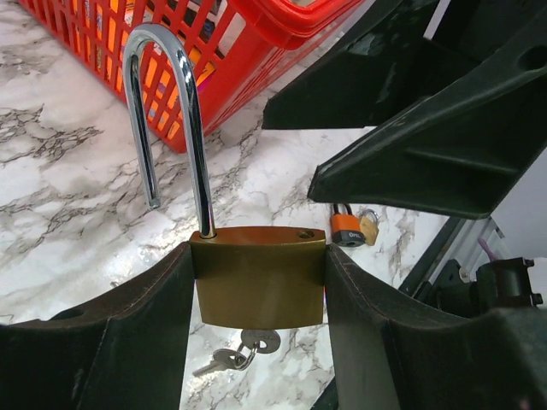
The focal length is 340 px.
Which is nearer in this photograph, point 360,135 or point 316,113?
point 316,113

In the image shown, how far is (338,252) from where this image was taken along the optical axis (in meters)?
0.13

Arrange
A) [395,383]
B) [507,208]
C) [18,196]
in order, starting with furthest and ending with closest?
[507,208]
[18,196]
[395,383]

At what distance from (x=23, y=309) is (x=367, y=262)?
406 mm

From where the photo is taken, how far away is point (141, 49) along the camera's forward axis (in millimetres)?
131

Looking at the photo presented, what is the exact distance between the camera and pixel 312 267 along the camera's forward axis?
139 millimetres

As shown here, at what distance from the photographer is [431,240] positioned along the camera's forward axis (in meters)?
0.59

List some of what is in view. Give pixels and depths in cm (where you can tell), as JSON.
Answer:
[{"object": "shackle", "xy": [184, 102]}, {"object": "brass padlock", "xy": [258, 286], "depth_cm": 14.0}]

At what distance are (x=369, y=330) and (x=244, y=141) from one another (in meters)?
0.40

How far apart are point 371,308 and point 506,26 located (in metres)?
0.13

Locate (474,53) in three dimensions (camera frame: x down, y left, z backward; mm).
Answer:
(-70, -89, -148)

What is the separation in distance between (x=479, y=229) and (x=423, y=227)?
193 millimetres

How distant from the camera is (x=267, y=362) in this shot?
1.175 ft

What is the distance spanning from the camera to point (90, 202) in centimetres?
32.3

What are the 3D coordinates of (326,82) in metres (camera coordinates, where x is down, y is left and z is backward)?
(-0.060, -0.024, -0.159)

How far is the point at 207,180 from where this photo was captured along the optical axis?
0.14 meters

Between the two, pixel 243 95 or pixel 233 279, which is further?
pixel 243 95

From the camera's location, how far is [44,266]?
28.5cm
